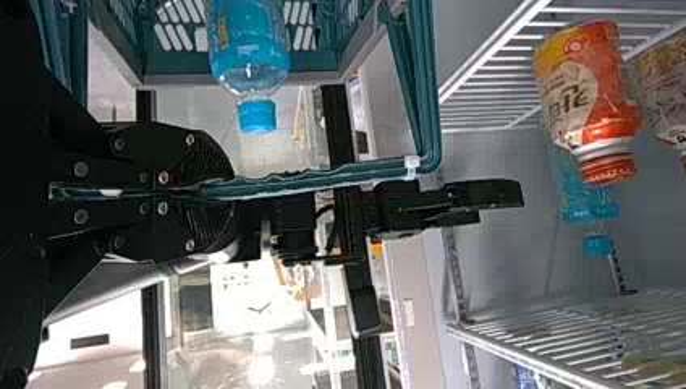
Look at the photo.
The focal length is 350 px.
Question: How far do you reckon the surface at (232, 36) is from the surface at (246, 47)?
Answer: 11 millimetres

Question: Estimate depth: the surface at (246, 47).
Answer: 219 millimetres

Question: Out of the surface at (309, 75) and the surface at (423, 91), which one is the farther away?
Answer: the surface at (309, 75)

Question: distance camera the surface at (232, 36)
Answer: 219 millimetres

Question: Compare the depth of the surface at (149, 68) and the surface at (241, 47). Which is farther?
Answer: the surface at (149, 68)

